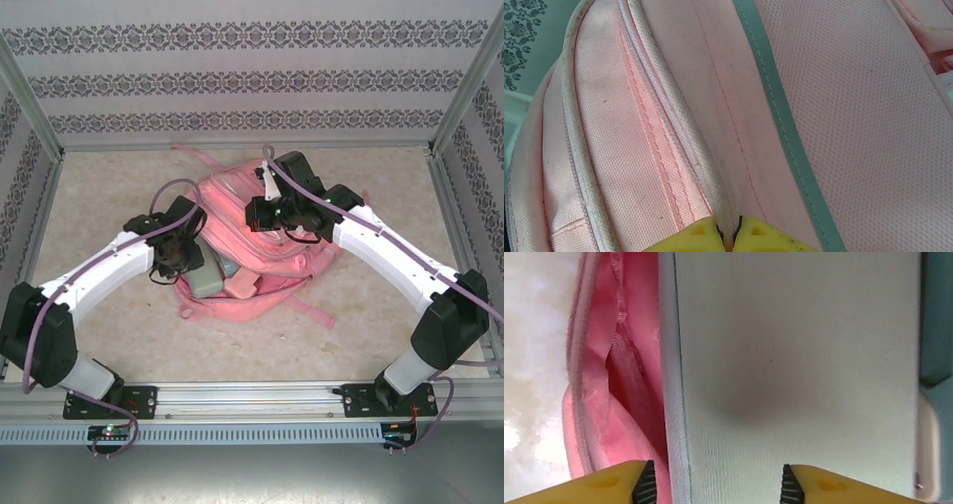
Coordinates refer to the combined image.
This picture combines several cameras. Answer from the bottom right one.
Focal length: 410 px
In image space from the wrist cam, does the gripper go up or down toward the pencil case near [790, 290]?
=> Up.
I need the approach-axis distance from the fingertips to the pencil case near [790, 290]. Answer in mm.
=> 41 millimetres.
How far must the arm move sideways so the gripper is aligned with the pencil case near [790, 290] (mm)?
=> 20 millimetres to the right.
